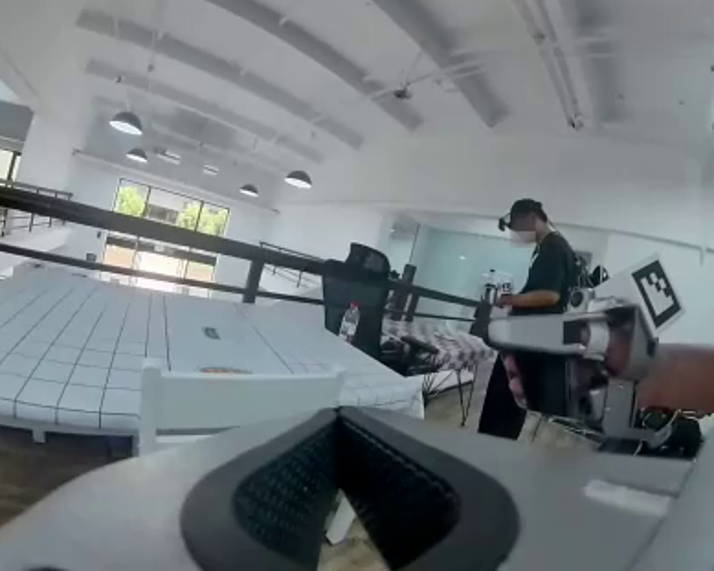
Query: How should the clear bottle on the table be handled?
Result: It should be grasped gently around its middle and kept upright so that it is neither crushed nor spilled.
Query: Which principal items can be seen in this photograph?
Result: Tables, chairs, a bottle, railings, pendant lamps, a person and gripper parts.
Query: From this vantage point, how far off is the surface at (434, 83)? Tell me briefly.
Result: It's roughly 3.15 m from the lens.
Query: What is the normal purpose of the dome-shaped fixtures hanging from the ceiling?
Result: Lighting the room.
